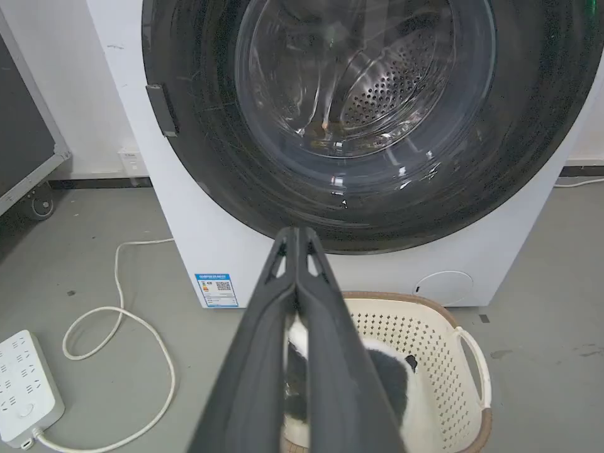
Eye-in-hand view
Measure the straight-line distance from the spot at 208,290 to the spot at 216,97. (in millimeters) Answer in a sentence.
They're about 395mm apart.
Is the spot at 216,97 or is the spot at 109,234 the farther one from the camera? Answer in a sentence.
The spot at 109,234 is further away.
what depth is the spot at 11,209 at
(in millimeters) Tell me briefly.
1016mm or so.
